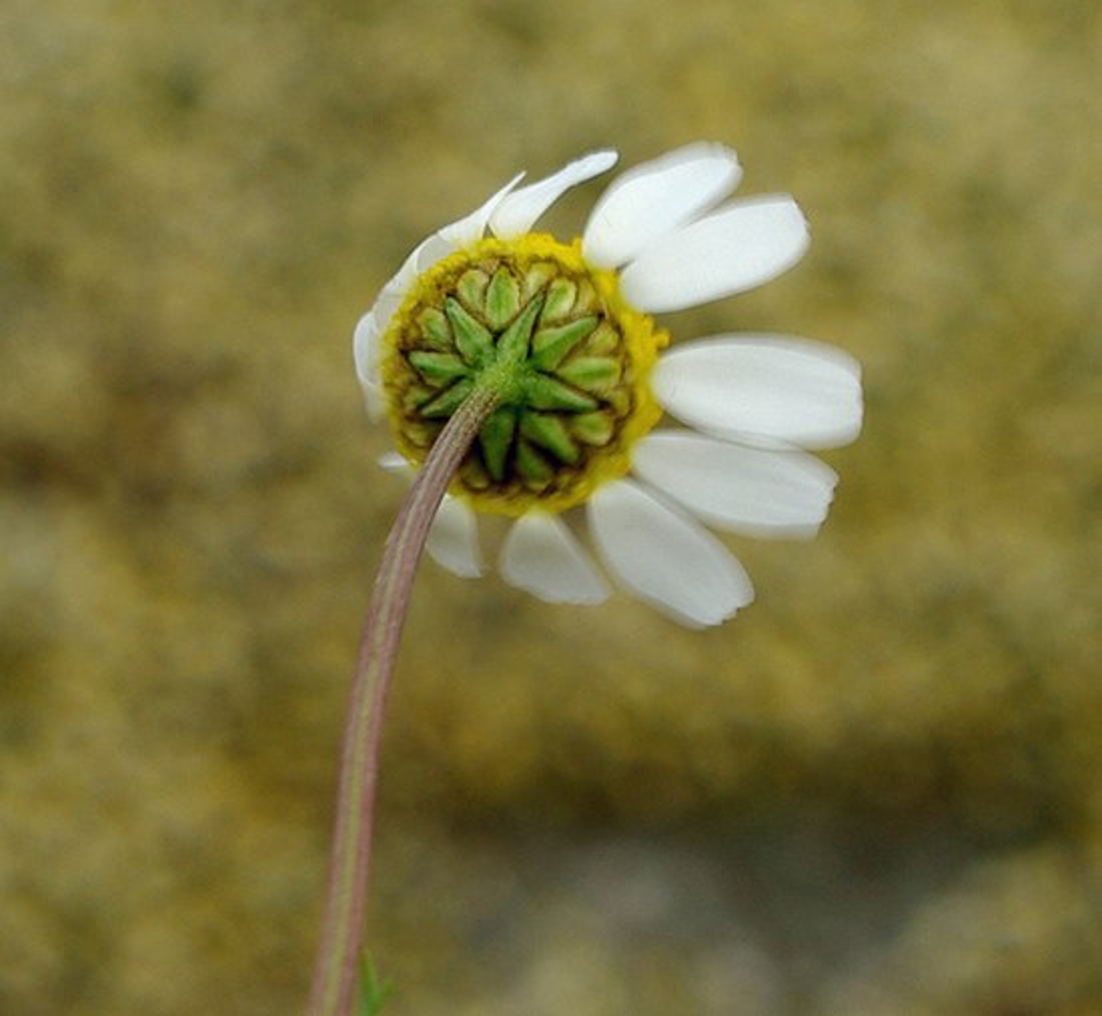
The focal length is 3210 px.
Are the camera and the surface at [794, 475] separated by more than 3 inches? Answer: yep
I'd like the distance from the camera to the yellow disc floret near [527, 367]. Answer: The depth is 12.5 centimetres.
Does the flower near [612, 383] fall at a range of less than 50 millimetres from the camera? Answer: nope
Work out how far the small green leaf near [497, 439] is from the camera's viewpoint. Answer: That's 12.5 centimetres.
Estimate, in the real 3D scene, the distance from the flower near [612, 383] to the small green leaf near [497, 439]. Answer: I get 0.5 centimetres.
